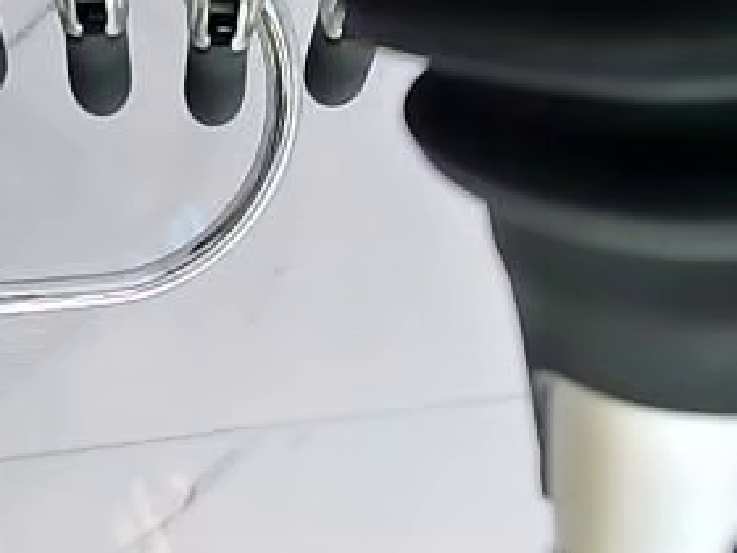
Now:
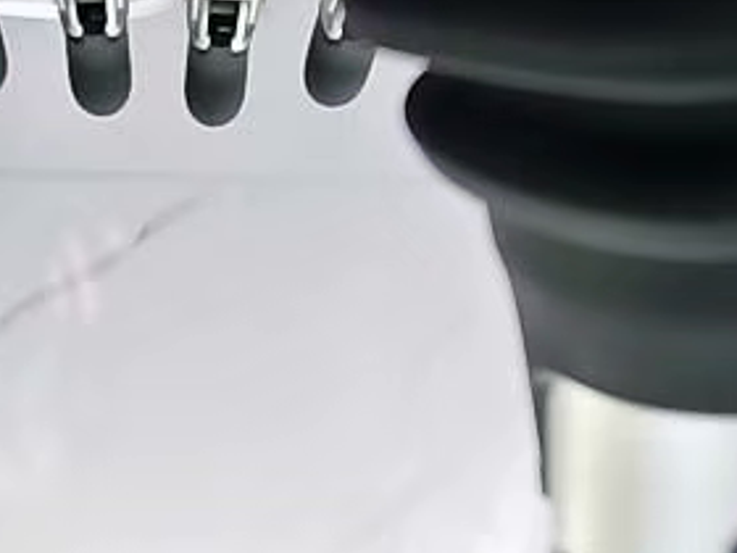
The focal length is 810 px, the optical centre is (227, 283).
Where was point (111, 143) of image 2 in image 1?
[154, 415]
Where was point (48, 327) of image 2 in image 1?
out of view
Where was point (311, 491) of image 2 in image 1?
out of view
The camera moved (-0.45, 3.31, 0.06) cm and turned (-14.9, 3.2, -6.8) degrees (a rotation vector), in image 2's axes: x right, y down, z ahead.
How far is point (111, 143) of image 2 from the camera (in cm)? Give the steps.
Same point in image 1: (154, 415)
Lens distortion: small
Without the rotation = (154, 415) rotated by (14.9, -3.2, 6.8) degrees = (106, 191)
Shift in y = 191 - 143 = 48 px
Pixels from centre = 191 - 283 = -92 px
Depth = (focal length * move down - pixels from centre * move ahead) / shift = (810 * 3.31 - (-92) * 0.06) / 48 = (2681.1 - (-5.52)) / 48 = 2686.62 / 48 = 56.0 cm
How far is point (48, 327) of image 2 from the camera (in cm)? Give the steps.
Same point in image 1: out of view, so can't triangulate
Depth: about 61.6 cm
